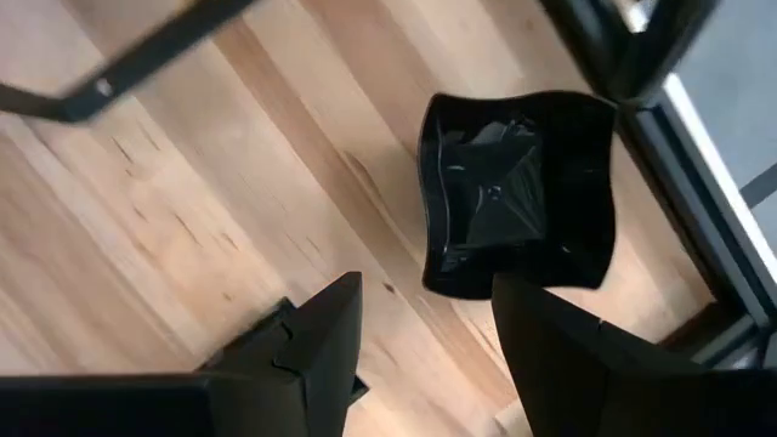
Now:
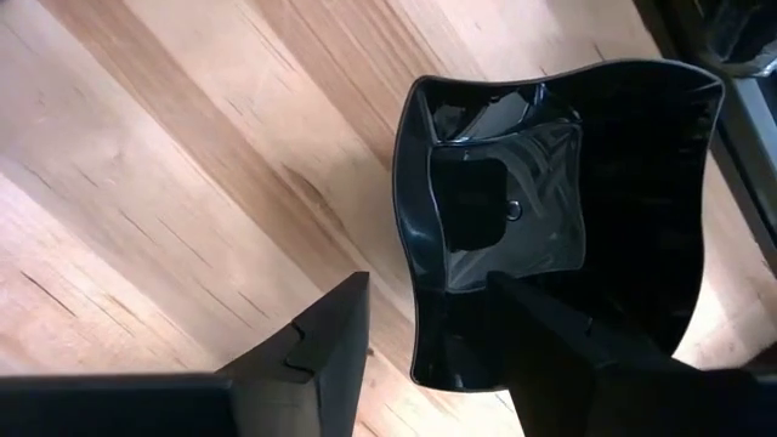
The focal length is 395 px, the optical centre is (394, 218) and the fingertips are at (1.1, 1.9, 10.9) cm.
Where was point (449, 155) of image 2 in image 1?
[453, 153]
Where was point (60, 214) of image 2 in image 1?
[202, 173]
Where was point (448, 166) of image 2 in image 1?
[453, 159]
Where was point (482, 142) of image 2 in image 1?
[476, 145]
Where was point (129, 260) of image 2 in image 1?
[241, 209]
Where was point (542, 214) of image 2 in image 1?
[516, 197]
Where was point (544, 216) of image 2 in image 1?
[518, 199]
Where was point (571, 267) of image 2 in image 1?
[538, 237]
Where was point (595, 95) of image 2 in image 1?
[544, 113]
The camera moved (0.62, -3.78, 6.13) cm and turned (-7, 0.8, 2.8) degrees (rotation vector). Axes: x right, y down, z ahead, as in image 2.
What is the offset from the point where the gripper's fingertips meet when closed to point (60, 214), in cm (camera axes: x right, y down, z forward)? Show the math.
Same point in image 1: (202, 173)
Lens distortion: small
With the camera's turn undone = (202, 173) rotated by (7, -0.8, -2.8) degrees = (188, 133)
Shift in x = 188 - 60 = 128 px
Pixels from centre = 188 - 394 = -206 px
Depth = (focal length * move right - pixels from centre * move ahead) / shift = (395 * 0.62 - (-206) * 6.13) / 128 = (244.9 - (-1262.78)) / 128 = 1507.68 / 128 = 11.8 cm
Right of the camera ~ -10.2 cm
Down from the camera ~ -0.1 cm
From the fingertips = (right, down, depth) - fingertips = (-10.2, -0.1, 11.8) - (1.1, 1.9, 10.9) = (-11.3, -2.0, 0.9) cm
If I closed now, would that point be between the fingertips? no
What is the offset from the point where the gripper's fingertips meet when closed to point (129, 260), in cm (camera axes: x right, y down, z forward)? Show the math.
Same point in image 1: (241, 209)
Lens distortion: small
With the camera's turn undone = (241, 209) rotated by (7, -0.8, -2.8) degrees = (232, 168)
Shift in x = 232 - 129 = 103 px
Pixels from centre = 232 - 394 = -162 px
Depth = (focal length * move right - pixels from centre * move ahead) / shift = (395 * 0.62 - (-162) * 6.13) / 103 = (244.9 - (-993.06)) / 103 = 1237.96 / 103 = 12.0 cm
Right of the camera ~ -8.2 cm
Down from the camera ~ 1.3 cm
From the fingertips = (right, down, depth) - fingertips = (-8.2, 1.3, 12.0) - (1.1, 1.9, 10.9) = (-9.3, -0.6, 1.1) cm
If I closed now, would that point be between the fingertips? no
